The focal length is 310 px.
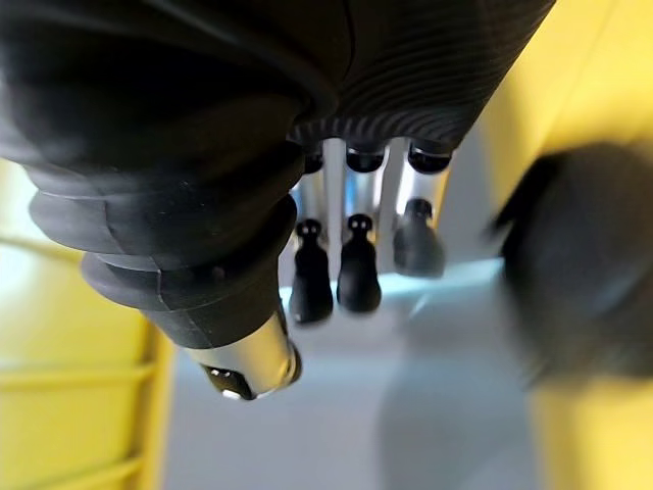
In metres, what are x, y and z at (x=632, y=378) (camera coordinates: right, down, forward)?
(0.187, 0.071, 0.179)

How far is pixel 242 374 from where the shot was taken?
0.094 meters

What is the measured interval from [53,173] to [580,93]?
0.263 m

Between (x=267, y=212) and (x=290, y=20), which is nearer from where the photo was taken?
(x=290, y=20)

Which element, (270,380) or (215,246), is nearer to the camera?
(215,246)

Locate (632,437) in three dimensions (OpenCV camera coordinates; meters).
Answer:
(0.193, 0.110, 0.183)

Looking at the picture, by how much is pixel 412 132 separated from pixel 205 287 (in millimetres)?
74

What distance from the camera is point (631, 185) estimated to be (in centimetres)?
16.2

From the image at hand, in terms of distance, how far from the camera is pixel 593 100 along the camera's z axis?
0.178 metres

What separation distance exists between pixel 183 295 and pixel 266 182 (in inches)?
1.19

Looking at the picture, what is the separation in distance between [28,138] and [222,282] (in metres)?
0.039

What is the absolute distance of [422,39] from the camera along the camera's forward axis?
6.1cm

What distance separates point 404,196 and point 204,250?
0.302 feet

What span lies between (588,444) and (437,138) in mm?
290

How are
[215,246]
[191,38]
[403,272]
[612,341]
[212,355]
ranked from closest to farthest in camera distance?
[191,38]
[215,246]
[212,355]
[403,272]
[612,341]

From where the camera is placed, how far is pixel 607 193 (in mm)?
181

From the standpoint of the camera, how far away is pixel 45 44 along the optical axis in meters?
0.036

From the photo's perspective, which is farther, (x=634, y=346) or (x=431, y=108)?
(x=634, y=346)

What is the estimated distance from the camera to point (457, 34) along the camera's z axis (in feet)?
0.203

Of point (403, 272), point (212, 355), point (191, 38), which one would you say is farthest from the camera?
point (403, 272)

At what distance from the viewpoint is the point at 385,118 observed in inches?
3.37

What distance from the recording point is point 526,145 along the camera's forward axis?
0.263 metres

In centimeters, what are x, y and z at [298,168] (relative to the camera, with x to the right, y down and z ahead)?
(-0.5, -2.0, 6.9)
